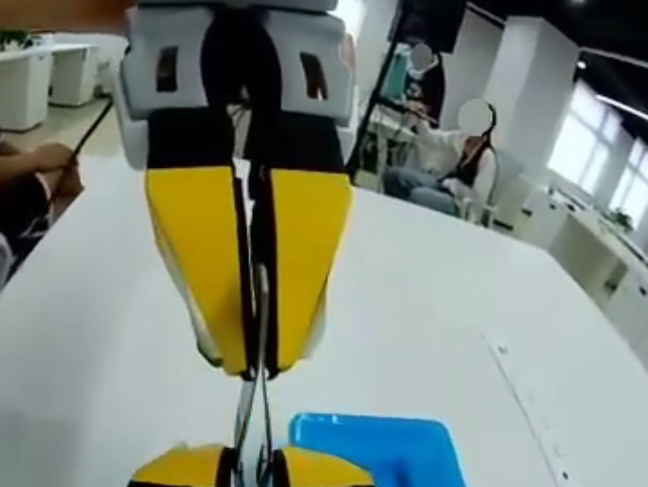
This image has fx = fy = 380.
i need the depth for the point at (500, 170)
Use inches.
Maybe 85 inches.
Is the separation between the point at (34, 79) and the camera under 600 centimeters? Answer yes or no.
yes
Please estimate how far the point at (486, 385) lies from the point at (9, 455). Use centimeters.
46 centimeters
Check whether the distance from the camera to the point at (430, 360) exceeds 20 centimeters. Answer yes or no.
yes
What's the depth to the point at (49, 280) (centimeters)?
The camera is 30 centimeters from the point at (49, 280).
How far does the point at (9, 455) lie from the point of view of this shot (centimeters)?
That's 15 centimeters.
